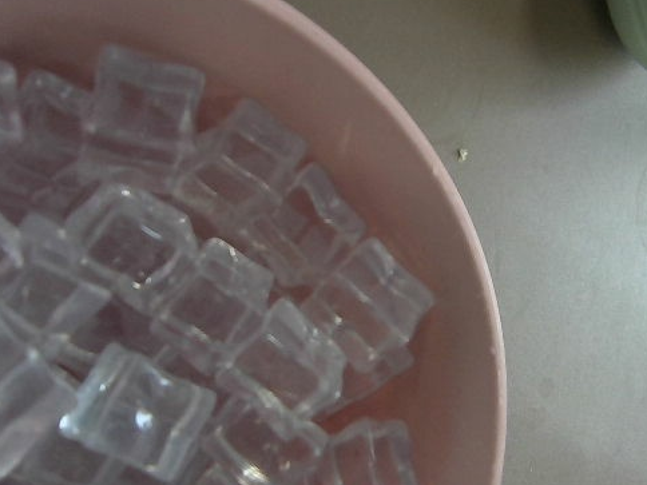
Input: what is distance of point (619, 402) to the camera
Output: Approx. 34.2 cm
Input: how far away is point (540, 279) from the camera in this shot
Output: Approx. 29.9 cm
Input: Assess if point (233, 319) is at a larger distance from the camera than point (547, 43).
Output: No
Input: Please tell me the depth of point (139, 237) as seen from the camera.
Output: Approx. 14.1 cm
Input: What's the depth to point (579, 249)?
Output: Approx. 31.2 cm
Input: Give the 3D distance separating point (540, 279) and point (139, 237).
Output: Approx. 21.7 cm
